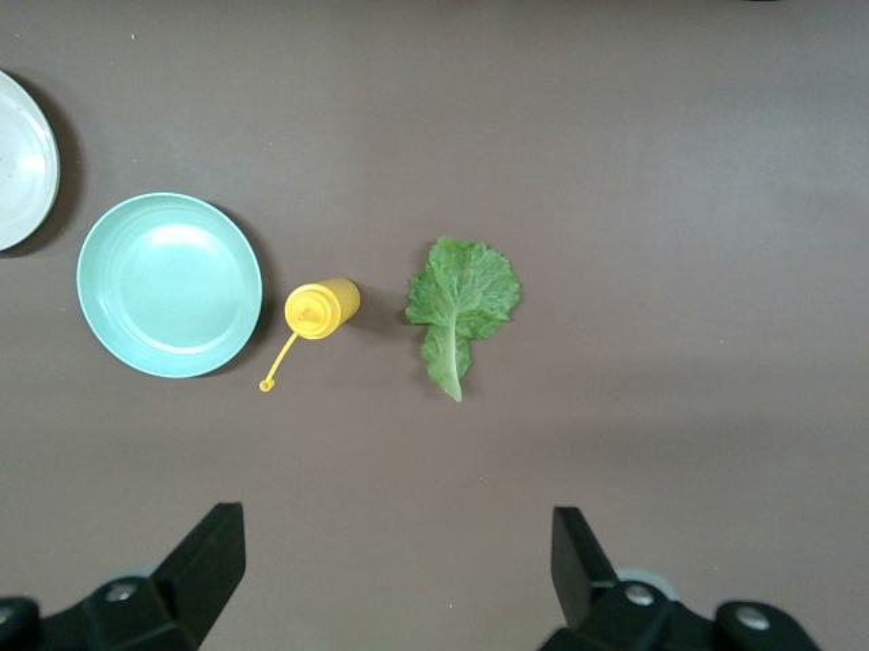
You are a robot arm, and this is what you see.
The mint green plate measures 8in across.
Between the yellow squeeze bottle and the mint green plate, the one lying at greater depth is the mint green plate.
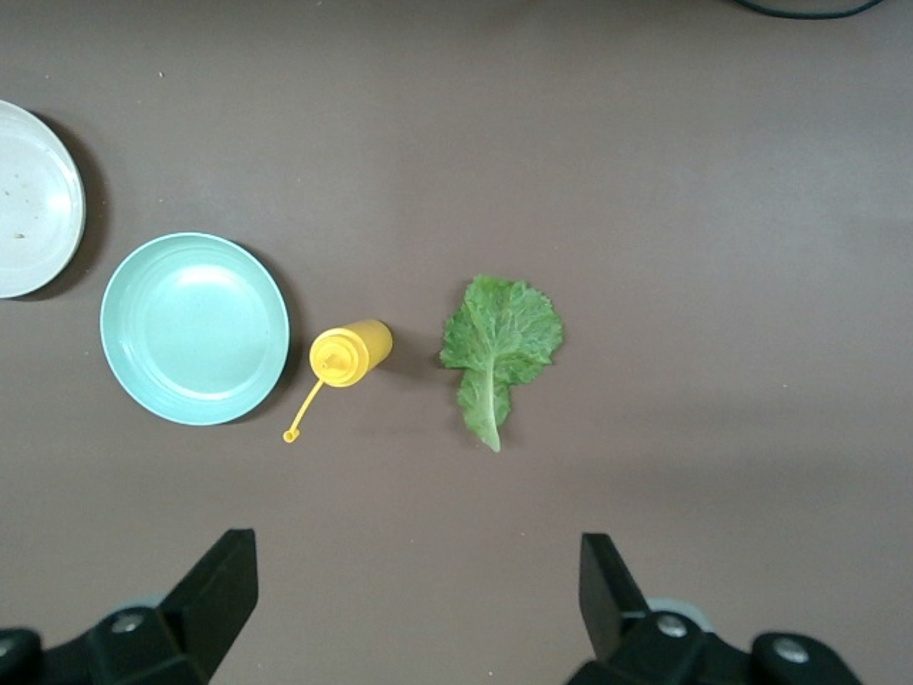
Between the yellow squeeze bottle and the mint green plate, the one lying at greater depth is the mint green plate.
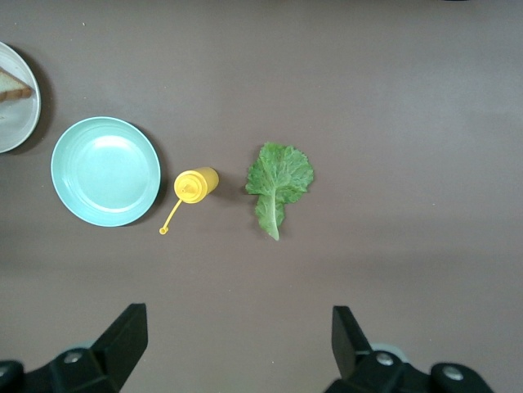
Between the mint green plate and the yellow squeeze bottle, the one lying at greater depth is the mint green plate.
